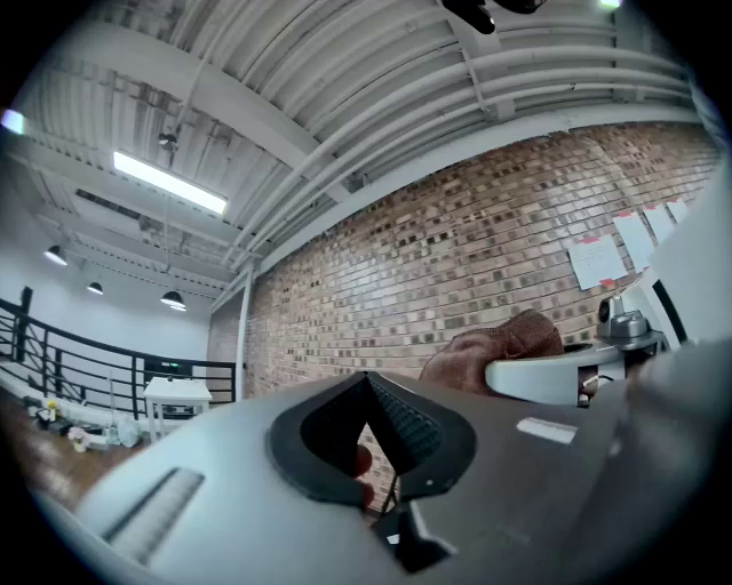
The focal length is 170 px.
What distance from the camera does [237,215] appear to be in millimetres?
2050

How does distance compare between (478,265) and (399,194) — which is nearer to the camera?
(478,265)

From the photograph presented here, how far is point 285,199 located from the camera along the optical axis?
6.259 ft

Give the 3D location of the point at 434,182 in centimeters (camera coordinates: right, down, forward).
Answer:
(49.4, -76.6, 108.0)

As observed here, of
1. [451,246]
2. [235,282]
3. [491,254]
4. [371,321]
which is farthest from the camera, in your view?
[235,282]

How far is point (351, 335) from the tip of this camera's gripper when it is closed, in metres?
1.103

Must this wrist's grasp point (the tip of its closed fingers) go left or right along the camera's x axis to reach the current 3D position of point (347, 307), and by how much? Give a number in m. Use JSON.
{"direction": "left", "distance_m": 0.141}

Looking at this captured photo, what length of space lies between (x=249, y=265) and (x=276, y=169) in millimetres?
1642

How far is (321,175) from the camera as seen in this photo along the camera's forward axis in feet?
4.207

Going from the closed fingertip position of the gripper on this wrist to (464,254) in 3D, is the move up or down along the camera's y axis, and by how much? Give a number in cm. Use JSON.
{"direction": "up", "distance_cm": 24.2}

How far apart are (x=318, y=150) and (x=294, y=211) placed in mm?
773

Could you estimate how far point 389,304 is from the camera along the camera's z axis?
1062mm

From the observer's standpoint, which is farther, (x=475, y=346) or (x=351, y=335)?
(x=351, y=335)

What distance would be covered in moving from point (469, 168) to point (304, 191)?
1.355 meters

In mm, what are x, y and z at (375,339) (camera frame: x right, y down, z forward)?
(66, 324, 1055)

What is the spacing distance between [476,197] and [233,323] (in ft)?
13.948

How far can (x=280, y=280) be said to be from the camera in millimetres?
2025

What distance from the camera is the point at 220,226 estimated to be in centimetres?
205.8

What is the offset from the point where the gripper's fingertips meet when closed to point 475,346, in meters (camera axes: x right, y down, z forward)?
(0.100, 0.004, 0.039)

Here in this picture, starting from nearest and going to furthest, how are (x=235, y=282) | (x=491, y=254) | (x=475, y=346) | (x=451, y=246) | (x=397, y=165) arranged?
1. (x=475, y=346)
2. (x=491, y=254)
3. (x=451, y=246)
4. (x=397, y=165)
5. (x=235, y=282)

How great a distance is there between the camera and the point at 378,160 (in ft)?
5.154

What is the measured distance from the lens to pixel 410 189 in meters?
1.191

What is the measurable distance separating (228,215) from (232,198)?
0.400 metres

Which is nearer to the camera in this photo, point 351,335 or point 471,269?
point 471,269

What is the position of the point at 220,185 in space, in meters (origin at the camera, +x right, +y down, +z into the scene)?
(-1.745, -1.242, 1.527)

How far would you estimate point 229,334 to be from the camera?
312.2 centimetres

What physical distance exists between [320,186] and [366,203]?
0.512m
